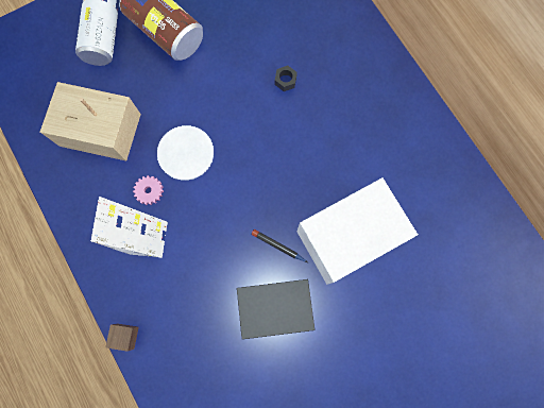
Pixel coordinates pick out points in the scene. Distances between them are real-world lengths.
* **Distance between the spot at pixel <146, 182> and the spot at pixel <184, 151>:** 7.4 cm
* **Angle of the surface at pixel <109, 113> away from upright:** 90 degrees
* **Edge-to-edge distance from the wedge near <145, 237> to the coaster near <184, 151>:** 6.6 cm
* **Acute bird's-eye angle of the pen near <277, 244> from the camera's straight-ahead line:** 61 degrees
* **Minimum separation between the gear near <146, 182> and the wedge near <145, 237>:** 2.2 cm
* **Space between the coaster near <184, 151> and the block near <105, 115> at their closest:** 4.2 cm
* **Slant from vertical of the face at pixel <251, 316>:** 90 degrees
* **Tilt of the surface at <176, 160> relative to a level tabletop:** 0 degrees
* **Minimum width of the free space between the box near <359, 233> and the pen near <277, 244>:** 0.8 cm
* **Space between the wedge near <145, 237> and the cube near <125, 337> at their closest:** 9.8 cm
